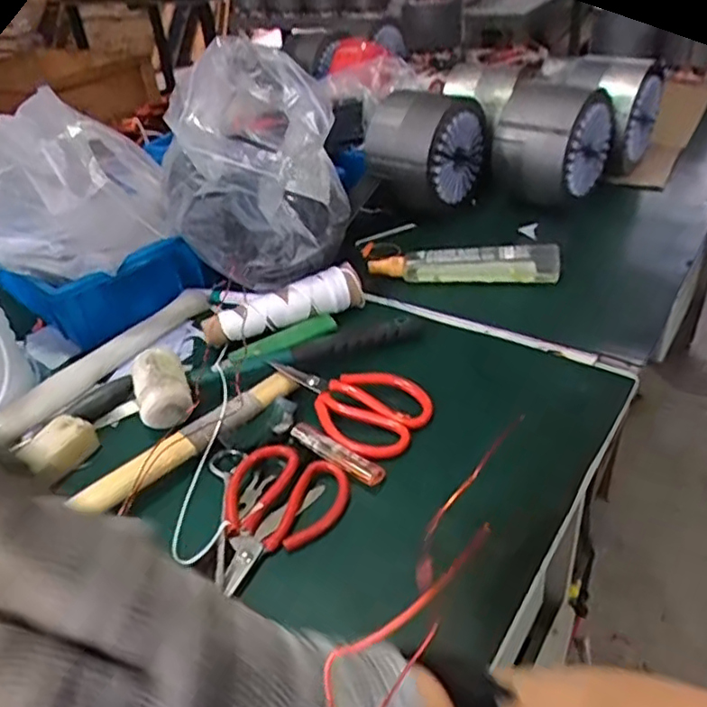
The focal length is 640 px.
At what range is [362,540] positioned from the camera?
1.553 ft

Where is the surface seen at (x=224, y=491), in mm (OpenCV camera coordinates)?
(-101, 109, 504)

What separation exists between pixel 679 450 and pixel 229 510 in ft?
4.261

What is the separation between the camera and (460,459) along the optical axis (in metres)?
0.531

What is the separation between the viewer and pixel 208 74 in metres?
0.618

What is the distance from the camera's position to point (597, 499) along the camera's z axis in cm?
143.2

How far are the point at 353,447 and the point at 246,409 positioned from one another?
0.354 feet

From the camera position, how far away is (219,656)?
0.521 ft

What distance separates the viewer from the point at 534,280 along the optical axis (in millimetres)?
728

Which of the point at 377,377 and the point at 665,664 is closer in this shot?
the point at 377,377

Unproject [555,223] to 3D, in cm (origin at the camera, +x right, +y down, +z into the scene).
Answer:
(25.3, -16.4, 80.5)

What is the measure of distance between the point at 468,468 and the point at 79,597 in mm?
400

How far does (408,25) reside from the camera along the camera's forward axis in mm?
1635

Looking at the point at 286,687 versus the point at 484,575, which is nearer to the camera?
the point at 286,687

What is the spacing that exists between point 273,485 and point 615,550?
109.8cm

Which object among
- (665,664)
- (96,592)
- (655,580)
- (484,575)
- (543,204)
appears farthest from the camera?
(655,580)

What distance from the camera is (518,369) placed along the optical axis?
598mm

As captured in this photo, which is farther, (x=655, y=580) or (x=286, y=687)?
(x=655, y=580)

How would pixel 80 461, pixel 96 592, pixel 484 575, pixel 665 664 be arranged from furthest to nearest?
1. pixel 665 664
2. pixel 80 461
3. pixel 484 575
4. pixel 96 592

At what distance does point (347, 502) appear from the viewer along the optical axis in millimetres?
502

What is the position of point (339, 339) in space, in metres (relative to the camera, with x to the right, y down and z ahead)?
(-0.014, -0.014, 0.639)

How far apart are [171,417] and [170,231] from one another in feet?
0.684

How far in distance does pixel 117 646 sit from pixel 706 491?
1607mm
